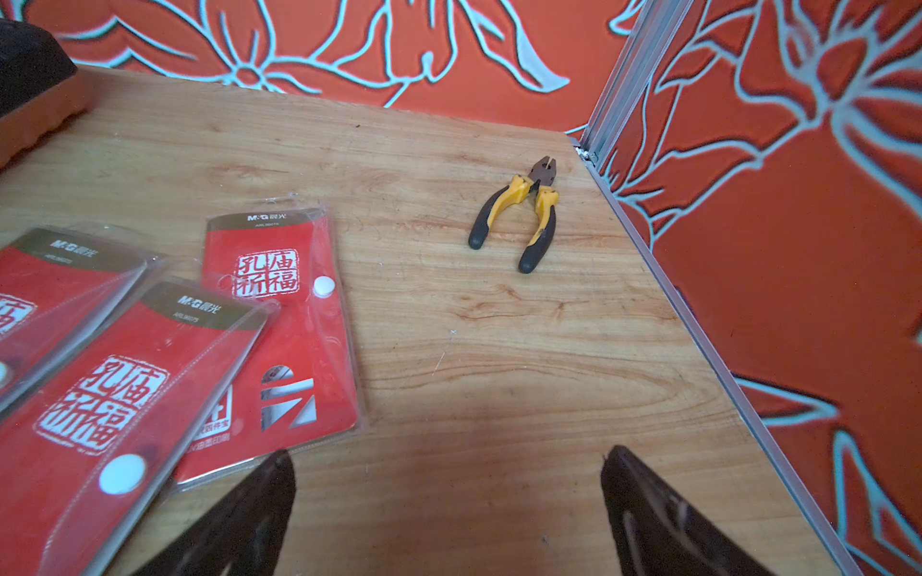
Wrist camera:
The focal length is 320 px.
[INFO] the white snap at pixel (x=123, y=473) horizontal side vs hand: left
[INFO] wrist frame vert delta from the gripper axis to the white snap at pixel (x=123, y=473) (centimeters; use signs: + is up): -3
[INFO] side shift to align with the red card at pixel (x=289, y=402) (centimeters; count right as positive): -8
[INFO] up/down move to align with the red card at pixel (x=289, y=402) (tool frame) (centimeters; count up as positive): -4
